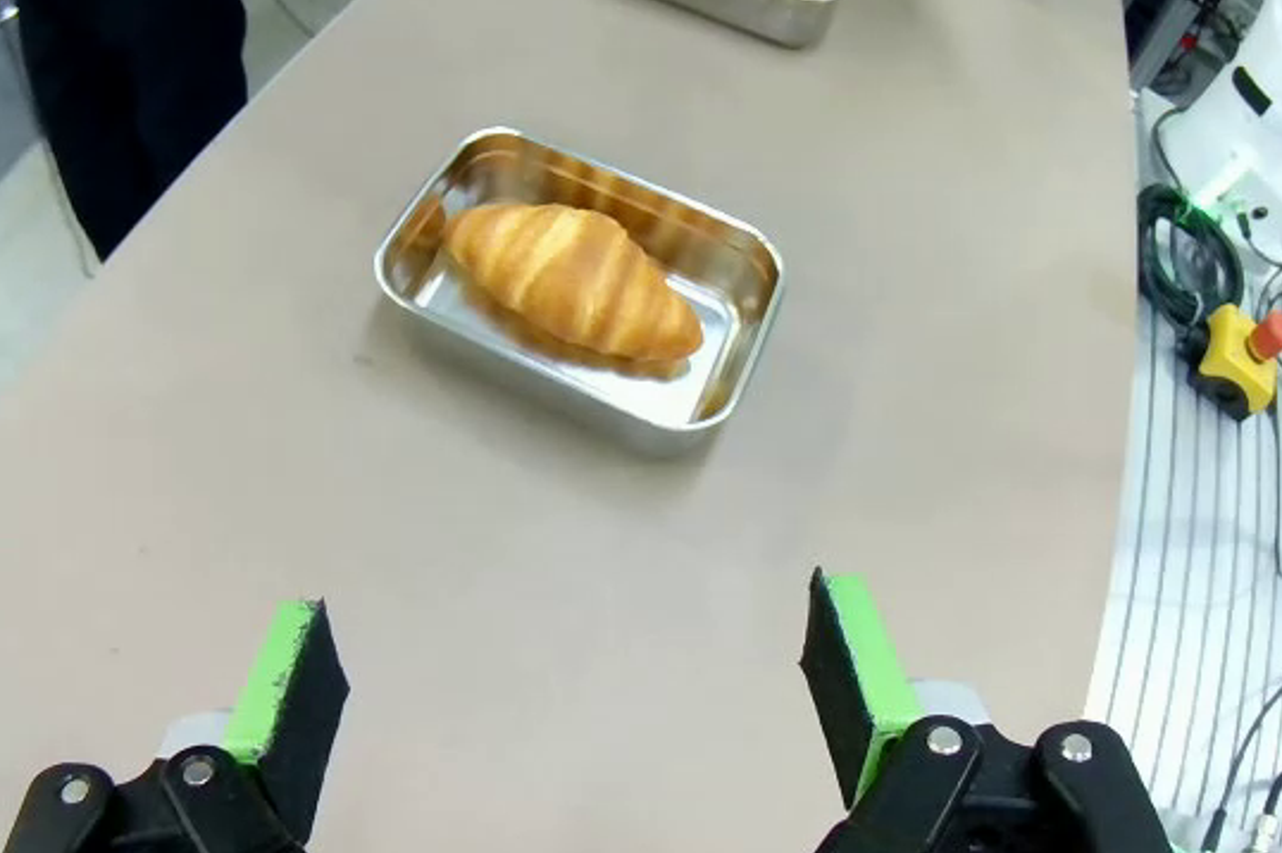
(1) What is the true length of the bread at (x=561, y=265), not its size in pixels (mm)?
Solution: 143 millimetres
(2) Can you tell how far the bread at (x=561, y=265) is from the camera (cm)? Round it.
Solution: 43 centimetres
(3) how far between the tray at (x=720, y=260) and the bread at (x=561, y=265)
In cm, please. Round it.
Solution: 9 centimetres
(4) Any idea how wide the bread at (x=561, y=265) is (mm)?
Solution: 68 millimetres
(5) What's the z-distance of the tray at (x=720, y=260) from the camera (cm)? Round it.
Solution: 45 centimetres
